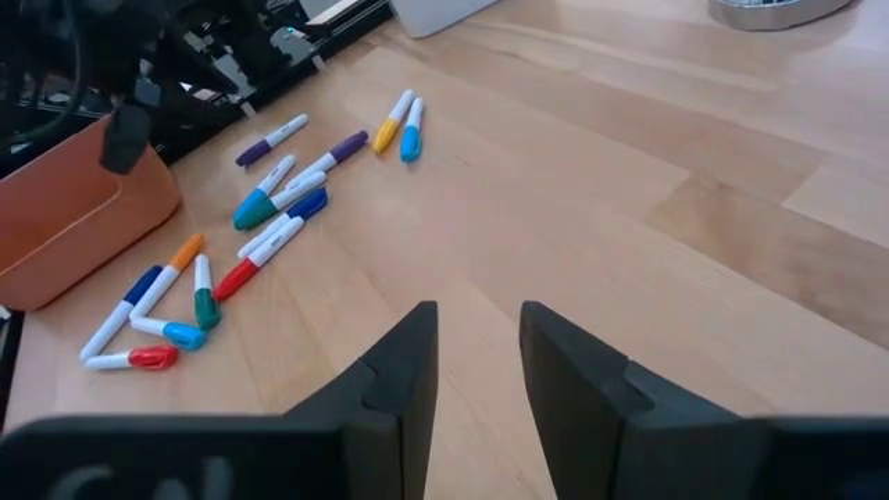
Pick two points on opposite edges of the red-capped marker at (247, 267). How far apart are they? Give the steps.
Physical size ≈ 8.4 cm
Opposite edges: (216, 299), (297, 218)
Apparent size = √((297 − 216)² + (299 − 218)²) = 115 px
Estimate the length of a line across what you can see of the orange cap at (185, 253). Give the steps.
Physical size ≈ 3.4 cm
Opposite edges: (175, 267), (201, 235)
Apparent size = √((201 − 175)² + (267 − 235)²) = 41 px
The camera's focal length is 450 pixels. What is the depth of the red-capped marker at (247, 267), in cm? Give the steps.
Distance = focal length × physical size ÷ apparent size = 450 × 8.4 ÷ 115 = 32.9 cm
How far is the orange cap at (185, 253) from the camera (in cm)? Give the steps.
Distance = focal length × physical size ÷ apparent size = 450 × 3.4 ÷ 41 = 37.3 cm
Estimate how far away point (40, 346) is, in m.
0.377
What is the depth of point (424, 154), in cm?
36.9
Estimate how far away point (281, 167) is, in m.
0.416
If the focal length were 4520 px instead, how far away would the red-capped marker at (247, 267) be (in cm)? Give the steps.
Distance = focal length × physical size ÷ apparent size = 4520 × 8.4 ÷ 115 = 330.2 cm
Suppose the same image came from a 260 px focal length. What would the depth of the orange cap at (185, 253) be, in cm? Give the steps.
Distance = focal length × physical size ÷ apparent size = 260 × 3.4 ÷ 41 = 21.6 cm
